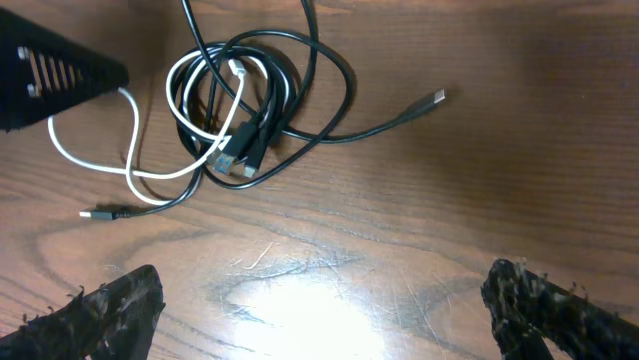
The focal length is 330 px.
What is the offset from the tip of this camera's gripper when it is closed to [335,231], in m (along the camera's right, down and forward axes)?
(0.014, 0.002, 0.134)

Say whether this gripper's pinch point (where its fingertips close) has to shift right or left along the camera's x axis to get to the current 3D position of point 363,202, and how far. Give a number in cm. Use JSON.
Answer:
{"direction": "right", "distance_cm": 3.3}

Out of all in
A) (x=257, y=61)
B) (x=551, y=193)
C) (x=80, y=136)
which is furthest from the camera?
(x=80, y=136)

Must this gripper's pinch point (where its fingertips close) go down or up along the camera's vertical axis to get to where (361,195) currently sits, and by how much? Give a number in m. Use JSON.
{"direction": "up", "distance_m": 0.023}

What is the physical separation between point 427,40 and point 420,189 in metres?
0.107

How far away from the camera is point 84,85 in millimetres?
215

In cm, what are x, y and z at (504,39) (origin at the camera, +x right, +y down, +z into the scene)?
(12.8, -9.5, 21.9)

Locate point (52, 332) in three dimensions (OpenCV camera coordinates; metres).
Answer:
(-0.053, 0.031, 0.064)

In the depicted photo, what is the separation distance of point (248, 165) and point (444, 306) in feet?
0.521

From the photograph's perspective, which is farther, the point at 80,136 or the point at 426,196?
the point at 80,136

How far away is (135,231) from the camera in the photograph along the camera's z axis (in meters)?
0.265

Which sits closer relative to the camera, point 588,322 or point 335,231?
point 588,322

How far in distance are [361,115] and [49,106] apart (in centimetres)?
20.0

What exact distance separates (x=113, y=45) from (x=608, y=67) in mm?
383

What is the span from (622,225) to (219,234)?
263 millimetres

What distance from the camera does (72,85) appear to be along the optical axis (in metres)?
0.208

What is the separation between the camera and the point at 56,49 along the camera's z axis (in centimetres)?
19.3

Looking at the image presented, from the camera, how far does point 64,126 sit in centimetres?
29.5

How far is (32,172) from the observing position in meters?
0.297

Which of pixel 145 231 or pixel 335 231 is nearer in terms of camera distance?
pixel 335 231

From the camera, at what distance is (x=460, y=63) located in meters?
0.223

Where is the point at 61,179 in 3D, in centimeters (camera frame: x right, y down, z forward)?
(-23.0, 0.1, 28.9)

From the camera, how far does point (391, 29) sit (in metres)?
0.237

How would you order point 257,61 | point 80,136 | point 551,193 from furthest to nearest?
point 80,136 > point 257,61 > point 551,193

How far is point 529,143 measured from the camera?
0.681 ft

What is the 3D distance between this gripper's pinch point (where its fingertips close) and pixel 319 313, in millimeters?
142

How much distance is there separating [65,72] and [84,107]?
0.104 metres
